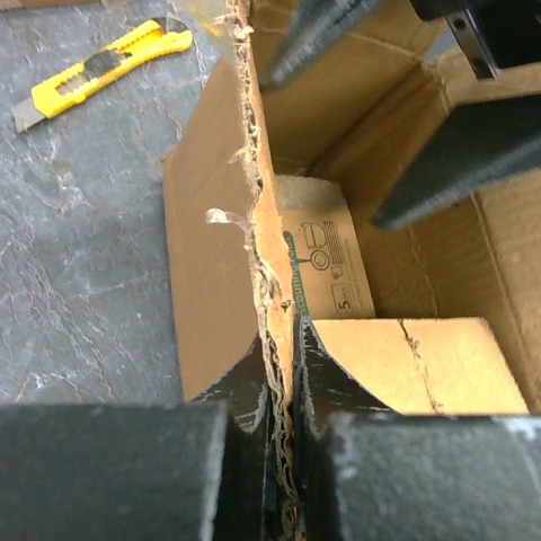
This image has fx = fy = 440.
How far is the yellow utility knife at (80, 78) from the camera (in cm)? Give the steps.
Real span ≈ 14.4 cm
Edge pixels: (12, 113), (185, 25)
Span in pixels = √((185 − 12)² + (113 − 25)²) = 194 px
Depth = focal length × real span ÷ span in pixels = 440 × 14.4 ÷ 194 = 32.7 cm
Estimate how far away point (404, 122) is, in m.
0.248
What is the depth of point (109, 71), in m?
0.319
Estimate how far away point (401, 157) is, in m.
0.255
